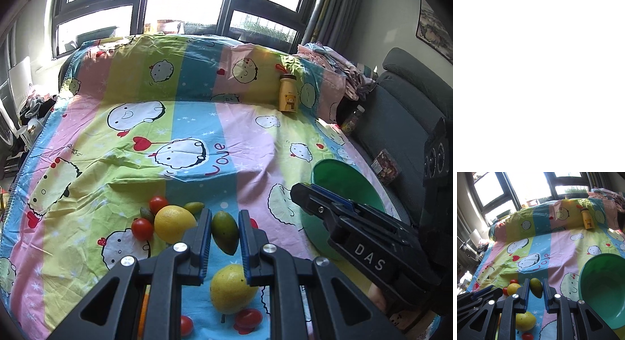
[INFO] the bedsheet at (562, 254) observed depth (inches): 12.8
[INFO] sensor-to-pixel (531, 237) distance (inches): 20.9
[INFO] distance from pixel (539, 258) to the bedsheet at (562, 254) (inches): 3.9
